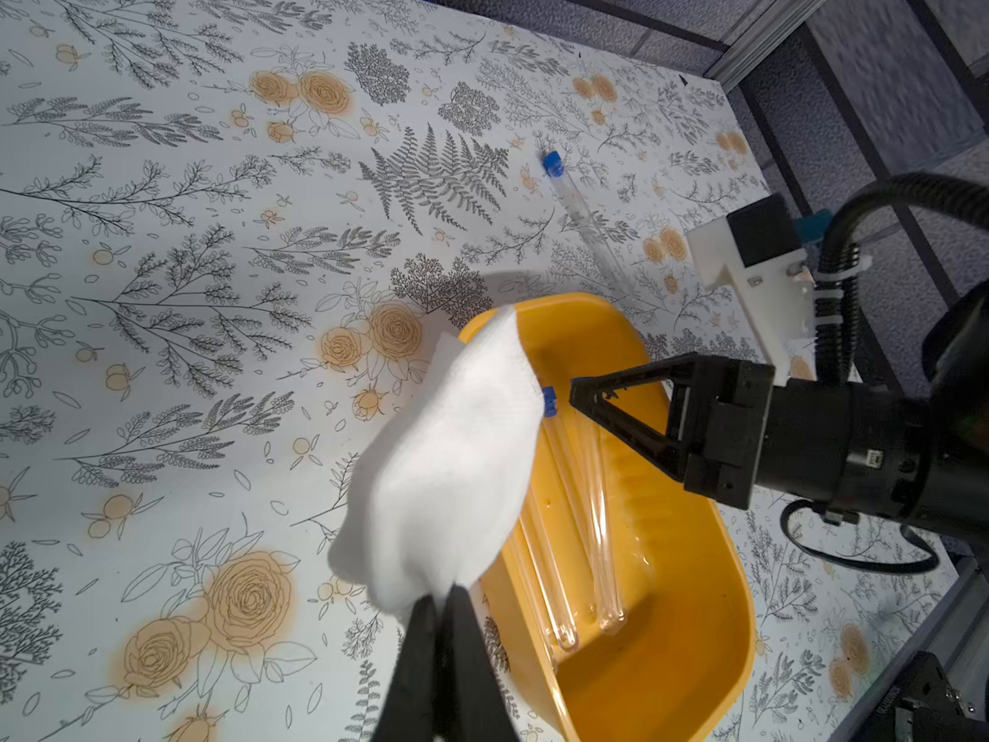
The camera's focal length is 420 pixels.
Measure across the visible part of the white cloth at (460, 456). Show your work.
Physical size ~ 6.9 cm
Opposite edges: (369, 593), (527, 359)
Size in the image = sqrt((527 - 369)**2 + (593 - 359)**2) = 282 px
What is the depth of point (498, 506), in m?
0.100
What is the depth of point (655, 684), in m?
0.259
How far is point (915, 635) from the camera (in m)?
0.430
